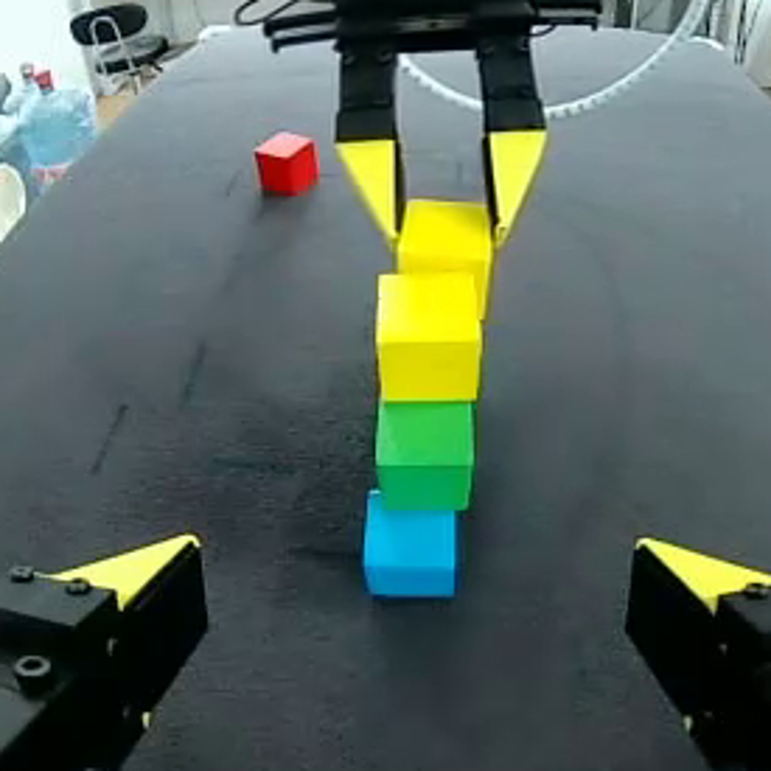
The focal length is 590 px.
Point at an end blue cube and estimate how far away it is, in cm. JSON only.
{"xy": [407, 545], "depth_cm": 18.8}
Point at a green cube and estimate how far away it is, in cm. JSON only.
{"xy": [421, 444], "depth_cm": 18.4}
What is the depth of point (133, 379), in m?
0.281
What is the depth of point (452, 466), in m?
0.180
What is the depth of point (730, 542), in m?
0.210
